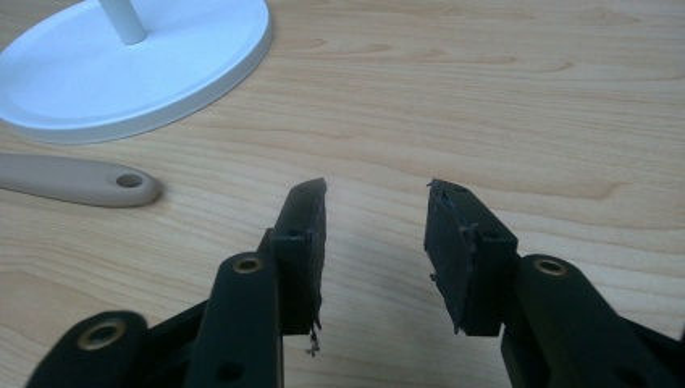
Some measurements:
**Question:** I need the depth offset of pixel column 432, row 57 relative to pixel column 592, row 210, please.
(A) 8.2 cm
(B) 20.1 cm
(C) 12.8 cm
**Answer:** (A) 8.2 cm

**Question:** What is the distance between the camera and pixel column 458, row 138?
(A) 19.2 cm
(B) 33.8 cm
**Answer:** (A) 19.2 cm

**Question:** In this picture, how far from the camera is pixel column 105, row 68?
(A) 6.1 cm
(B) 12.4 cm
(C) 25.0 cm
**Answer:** (C) 25.0 cm

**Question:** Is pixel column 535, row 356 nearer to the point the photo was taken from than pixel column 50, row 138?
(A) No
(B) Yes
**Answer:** (B) Yes

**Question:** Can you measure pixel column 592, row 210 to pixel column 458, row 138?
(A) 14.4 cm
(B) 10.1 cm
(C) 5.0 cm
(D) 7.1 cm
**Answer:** (D) 7.1 cm

